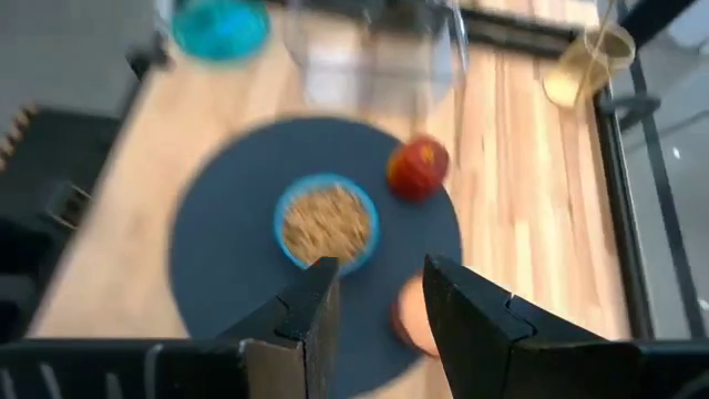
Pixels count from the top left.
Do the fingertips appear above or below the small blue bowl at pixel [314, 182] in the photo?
Below.
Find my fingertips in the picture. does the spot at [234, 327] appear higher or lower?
Lower.
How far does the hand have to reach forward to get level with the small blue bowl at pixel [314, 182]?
328 mm.
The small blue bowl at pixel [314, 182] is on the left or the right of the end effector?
Left.
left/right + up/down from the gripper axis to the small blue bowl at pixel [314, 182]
57 mm left and 78 mm down.
